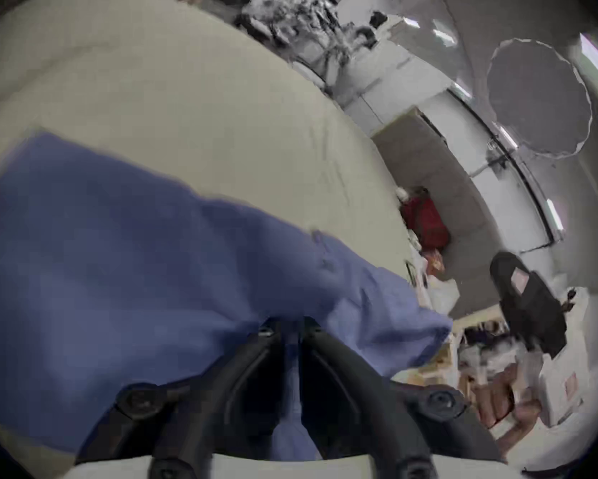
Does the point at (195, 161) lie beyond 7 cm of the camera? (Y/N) Y
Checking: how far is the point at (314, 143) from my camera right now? 35.4 cm
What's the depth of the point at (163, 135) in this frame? 12.7 cm
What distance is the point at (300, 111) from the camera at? 39.4 cm
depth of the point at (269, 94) 32.3 cm
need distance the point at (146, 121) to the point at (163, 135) 2.1 cm
